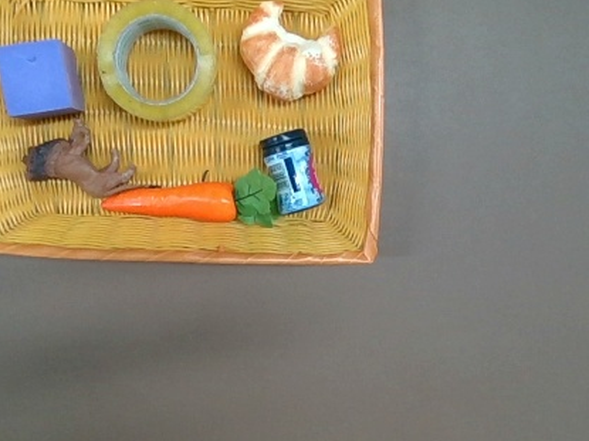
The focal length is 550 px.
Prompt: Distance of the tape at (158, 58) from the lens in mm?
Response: Roughly 577 mm.

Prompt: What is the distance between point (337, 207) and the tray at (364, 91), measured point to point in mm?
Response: My estimate is 123 mm.

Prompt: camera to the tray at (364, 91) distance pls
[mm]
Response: It's 547 mm away.

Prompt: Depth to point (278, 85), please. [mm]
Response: 544 mm or so.

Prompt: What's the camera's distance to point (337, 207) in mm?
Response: I'd say 593 mm.

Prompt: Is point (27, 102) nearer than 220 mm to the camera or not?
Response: No.

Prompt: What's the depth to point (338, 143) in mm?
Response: 587 mm or so.

